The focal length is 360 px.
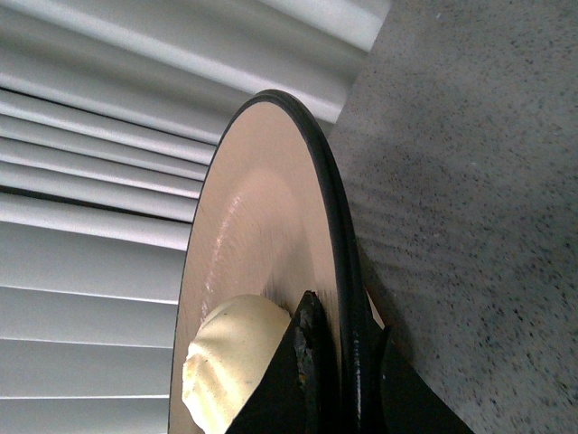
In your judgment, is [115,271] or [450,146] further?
[115,271]

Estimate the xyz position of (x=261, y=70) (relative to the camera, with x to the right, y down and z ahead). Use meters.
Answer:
(-0.032, -0.170, 0.404)

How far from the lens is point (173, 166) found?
17.03 inches

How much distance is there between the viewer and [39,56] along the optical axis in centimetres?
35.2

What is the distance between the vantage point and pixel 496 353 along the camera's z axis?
0.660 ft

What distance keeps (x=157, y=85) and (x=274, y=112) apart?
0.315m

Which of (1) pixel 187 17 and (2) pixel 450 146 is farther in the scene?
(1) pixel 187 17

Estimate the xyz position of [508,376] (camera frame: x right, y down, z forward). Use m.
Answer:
(0.118, 0.084, 0.192)

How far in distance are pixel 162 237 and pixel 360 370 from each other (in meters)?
0.459

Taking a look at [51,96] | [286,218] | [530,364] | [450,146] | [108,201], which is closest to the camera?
[286,218]

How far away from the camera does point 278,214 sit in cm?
15.9

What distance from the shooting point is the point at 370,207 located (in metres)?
0.359

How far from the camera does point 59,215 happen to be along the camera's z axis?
430 millimetres

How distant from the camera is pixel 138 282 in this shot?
528 mm

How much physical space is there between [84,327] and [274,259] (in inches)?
21.02

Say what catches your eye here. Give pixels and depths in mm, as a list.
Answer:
- cream-white bun (227, 357): 127 mm

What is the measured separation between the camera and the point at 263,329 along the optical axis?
0.132 meters

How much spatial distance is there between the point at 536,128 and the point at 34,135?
45.1 centimetres
